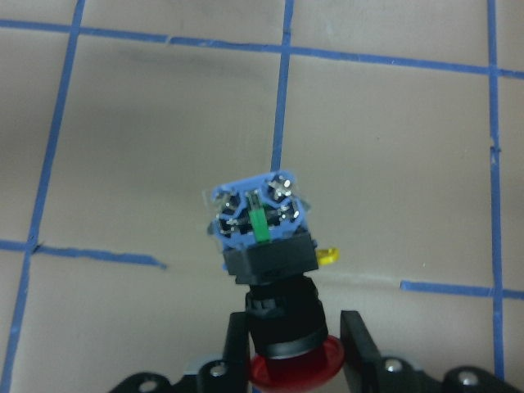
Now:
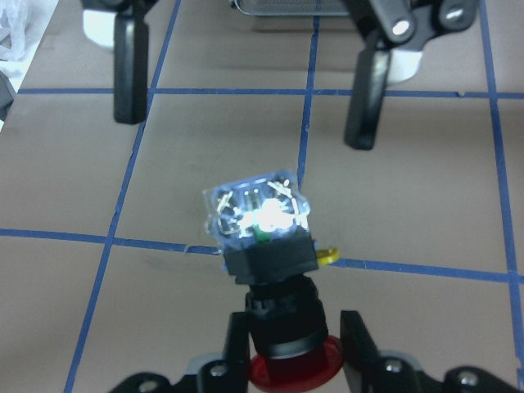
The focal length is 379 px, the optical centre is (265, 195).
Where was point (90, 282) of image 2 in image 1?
[55, 90]
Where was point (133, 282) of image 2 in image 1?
[108, 90]
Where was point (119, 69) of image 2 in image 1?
moved
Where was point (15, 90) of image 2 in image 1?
out of view
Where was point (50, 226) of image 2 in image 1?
out of view
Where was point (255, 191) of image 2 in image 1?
moved
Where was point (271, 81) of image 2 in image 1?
out of view
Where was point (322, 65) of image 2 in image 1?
out of view
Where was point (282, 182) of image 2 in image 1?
moved
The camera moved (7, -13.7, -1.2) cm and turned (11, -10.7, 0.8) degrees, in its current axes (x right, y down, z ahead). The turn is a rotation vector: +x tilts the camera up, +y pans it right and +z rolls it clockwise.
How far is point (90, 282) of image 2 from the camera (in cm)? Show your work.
Match in image 1: (55, 90)
Lens distortion: small
With the camera's turn undone = (55, 90) rotated by (-11, 10.7, -0.8) degrees = (144, 173)
Shift in y = 173 - 282 = -109 px
Pixels from centre = 173 - 195 = -22 px
Depth = (focal length × move down - pixels from centre × move ahead) / shift = (379 × (-13.7) - (-22) × (-1.2)) / (-109) = (-5192.3 - 26.4) / (-109) = -5218.7 / (-109) = 47.9 cm
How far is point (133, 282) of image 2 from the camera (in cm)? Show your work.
Match in image 1: (108, 90)
Lens distortion: small
With the camera's turn undone = (108, 90) rotated by (-11, 10.7, -0.8) degrees = (189, 171)
Shift in y = 171 - 282 = -111 px
Pixels from centre = 171 - 195 = -24 px
Depth = (focal length × move down - pixels from centre × move ahead) / shift = (379 × (-13.7) - (-24) × (-1.2)) / (-111) = (-5192.3 - 28.8) / (-111) = -5221.1 / (-111) = 47.0 cm
